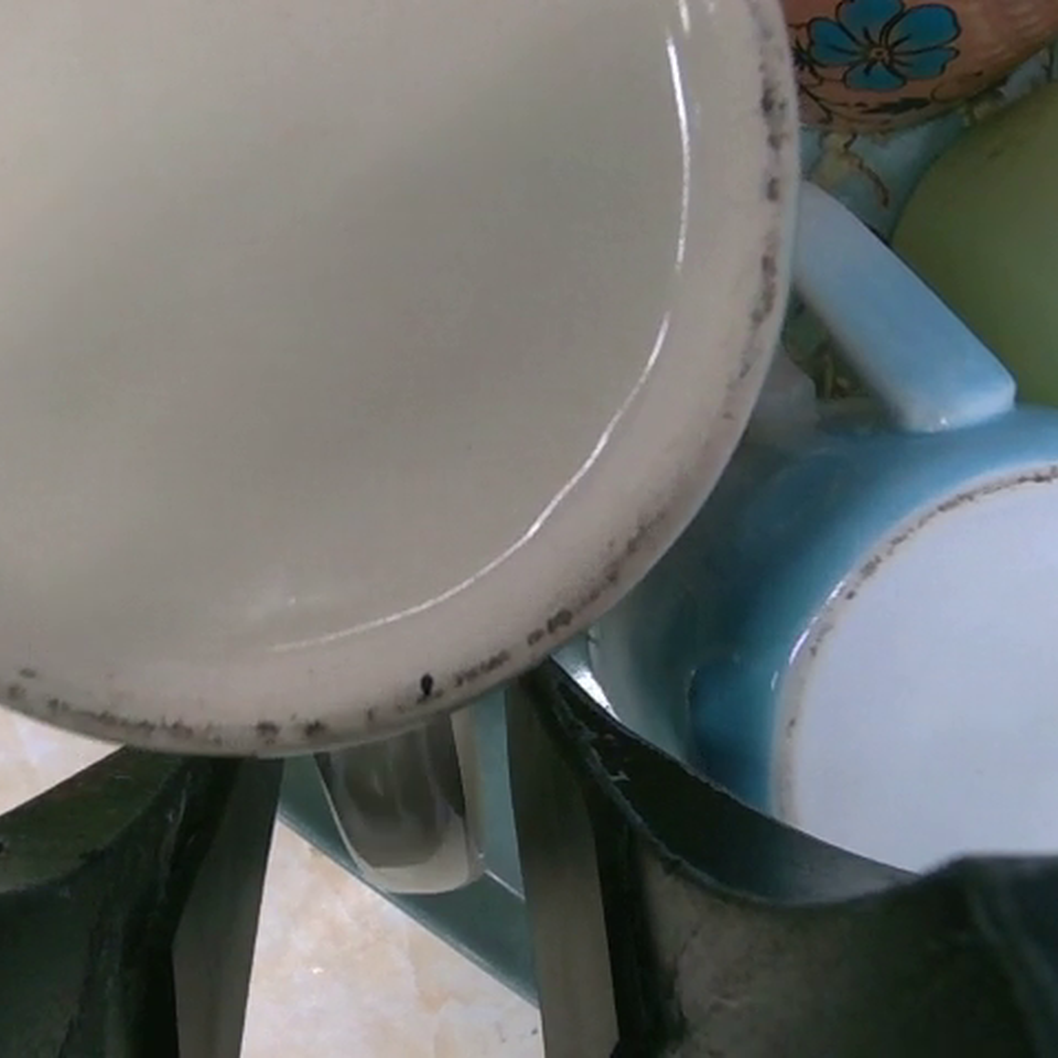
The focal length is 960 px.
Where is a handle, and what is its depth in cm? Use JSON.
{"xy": [942, 380], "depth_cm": 11.8}
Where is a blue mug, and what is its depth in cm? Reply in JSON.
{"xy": [979, 638], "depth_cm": 11.1}
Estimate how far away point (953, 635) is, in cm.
11.1
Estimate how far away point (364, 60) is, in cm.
6.0
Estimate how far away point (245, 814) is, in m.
0.107
